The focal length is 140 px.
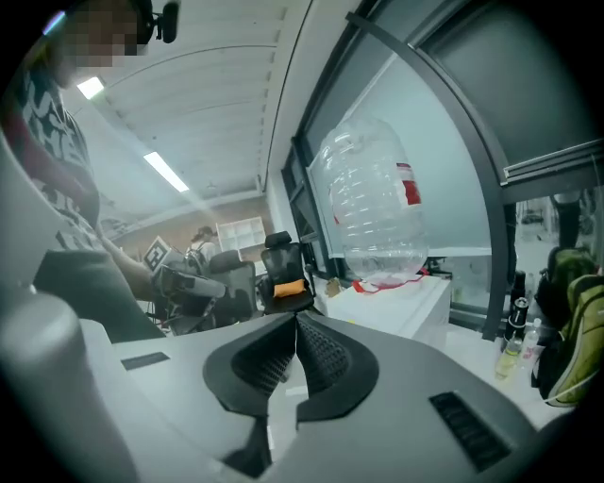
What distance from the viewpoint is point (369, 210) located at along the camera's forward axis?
0.954ft

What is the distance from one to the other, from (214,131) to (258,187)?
1784 mm

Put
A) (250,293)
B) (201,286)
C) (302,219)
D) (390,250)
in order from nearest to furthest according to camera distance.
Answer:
(201,286) → (390,250) → (250,293) → (302,219)

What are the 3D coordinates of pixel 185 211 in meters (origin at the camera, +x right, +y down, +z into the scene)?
(-2.700, -0.694, 2.791)

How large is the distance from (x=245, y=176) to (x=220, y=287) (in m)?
3.38

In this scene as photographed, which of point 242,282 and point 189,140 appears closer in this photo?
point 242,282

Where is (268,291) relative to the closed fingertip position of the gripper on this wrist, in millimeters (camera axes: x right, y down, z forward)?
(-369, 529, 1496)

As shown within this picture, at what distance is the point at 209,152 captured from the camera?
1.88 meters

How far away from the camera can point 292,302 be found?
53.13 inches

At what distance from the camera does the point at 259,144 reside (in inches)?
84.75

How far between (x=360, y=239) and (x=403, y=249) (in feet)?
0.32

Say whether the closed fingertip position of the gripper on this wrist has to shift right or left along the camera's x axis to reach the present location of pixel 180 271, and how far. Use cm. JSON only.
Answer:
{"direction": "left", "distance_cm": 23.8}

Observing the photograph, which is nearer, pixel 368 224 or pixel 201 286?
pixel 201 286

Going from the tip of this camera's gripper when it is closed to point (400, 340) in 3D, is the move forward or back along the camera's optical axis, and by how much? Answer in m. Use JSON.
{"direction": "back", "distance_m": 0.047}

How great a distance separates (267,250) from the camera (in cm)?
177.7

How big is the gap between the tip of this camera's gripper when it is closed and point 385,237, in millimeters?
267

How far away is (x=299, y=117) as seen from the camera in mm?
1476

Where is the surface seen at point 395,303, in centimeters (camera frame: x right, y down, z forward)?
(23.7, 15.5, 30.2)

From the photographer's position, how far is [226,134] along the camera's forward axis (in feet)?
5.49

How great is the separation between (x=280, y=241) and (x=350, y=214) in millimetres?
1510

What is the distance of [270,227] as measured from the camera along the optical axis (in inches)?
137.01

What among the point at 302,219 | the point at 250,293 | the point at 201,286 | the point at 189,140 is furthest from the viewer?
the point at 302,219

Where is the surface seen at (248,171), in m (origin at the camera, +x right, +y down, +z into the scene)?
(-1.135, -1.533, 2.842)

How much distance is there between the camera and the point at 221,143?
181.2cm

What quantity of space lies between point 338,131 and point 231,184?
3464 mm

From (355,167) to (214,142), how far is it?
2.44m
